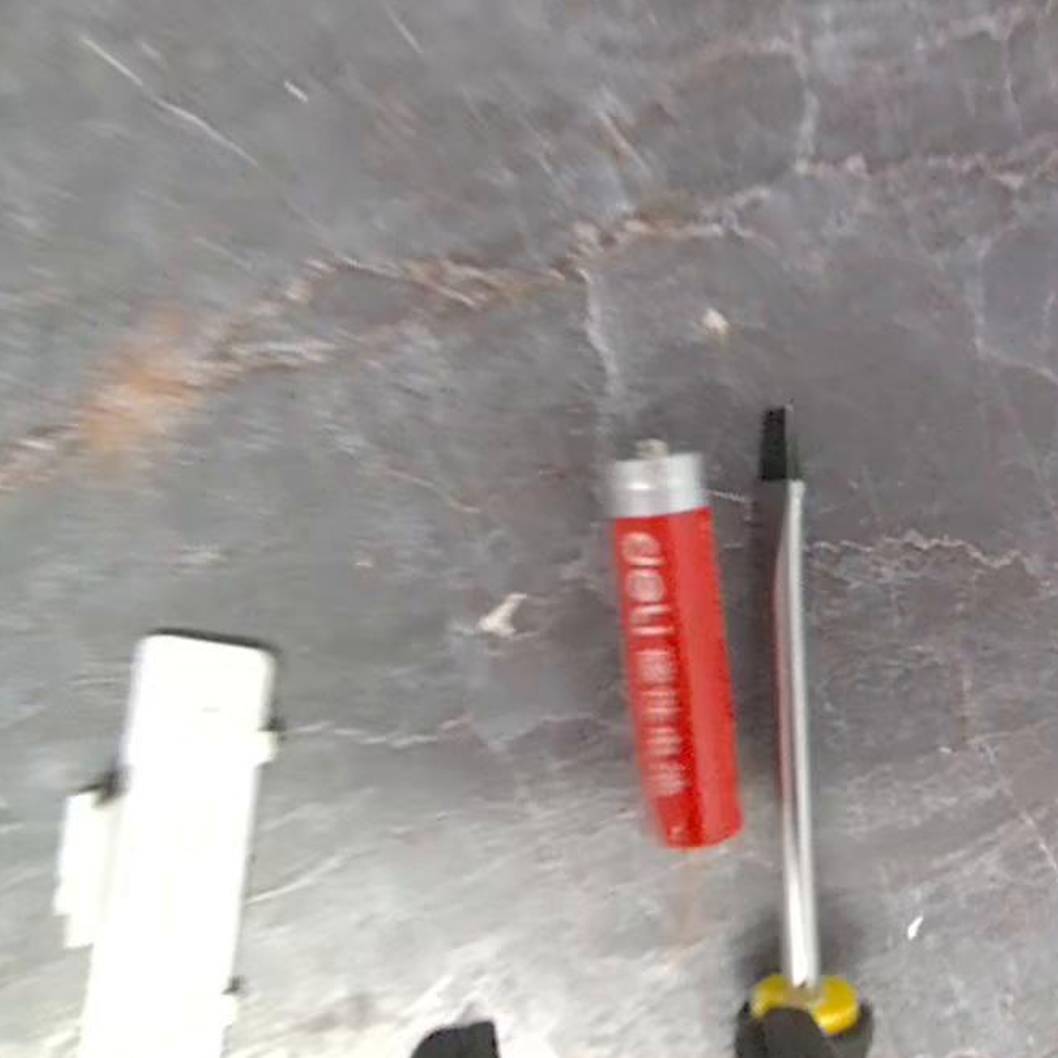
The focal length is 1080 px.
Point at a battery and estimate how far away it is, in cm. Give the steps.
Pixel: (658, 482)
Edges: (650, 440), (697, 847)
Size in the image = sqrt((697 - 650)**2 + (847 - 440)**2) = 410 px
True size ~ 5.1 cm
Distance from the camera = focal length * true size / size in the image = 1080 * 5.1 / 410 = 13.4 cm
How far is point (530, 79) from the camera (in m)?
0.145
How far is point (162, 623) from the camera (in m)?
0.144
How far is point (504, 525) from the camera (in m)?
0.148
